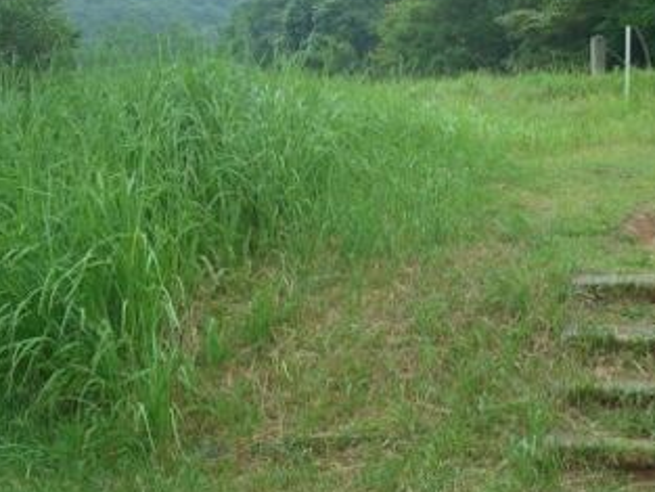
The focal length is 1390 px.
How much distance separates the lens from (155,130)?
8168 millimetres

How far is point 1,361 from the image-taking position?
6.66 m

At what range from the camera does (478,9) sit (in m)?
39.2

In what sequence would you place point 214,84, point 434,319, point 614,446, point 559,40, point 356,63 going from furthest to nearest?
point 559,40, point 356,63, point 214,84, point 434,319, point 614,446

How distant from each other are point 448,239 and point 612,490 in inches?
96.7

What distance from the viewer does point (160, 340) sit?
665cm

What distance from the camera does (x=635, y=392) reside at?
595 cm

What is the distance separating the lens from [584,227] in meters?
7.78

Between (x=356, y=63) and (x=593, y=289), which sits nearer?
(x=593, y=289)

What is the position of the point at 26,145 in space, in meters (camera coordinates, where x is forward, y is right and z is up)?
(8.09, -1.72, 0.58)

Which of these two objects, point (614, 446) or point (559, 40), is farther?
point (559, 40)

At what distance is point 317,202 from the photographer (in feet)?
25.8

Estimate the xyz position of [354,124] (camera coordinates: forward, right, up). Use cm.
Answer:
(898, 18, 79)

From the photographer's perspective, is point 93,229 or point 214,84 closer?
point 93,229

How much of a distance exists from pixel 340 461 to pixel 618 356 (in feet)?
4.52

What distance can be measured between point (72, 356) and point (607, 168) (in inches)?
173

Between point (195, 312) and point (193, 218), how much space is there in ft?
2.30

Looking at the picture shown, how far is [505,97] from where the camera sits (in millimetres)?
14734

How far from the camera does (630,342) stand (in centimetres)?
630

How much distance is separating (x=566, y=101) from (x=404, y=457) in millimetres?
8939

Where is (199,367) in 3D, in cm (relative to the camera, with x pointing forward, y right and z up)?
(670, -61, -58)

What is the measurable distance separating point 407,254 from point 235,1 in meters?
12.4

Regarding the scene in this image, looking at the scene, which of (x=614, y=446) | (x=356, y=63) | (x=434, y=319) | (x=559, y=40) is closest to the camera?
(x=614, y=446)
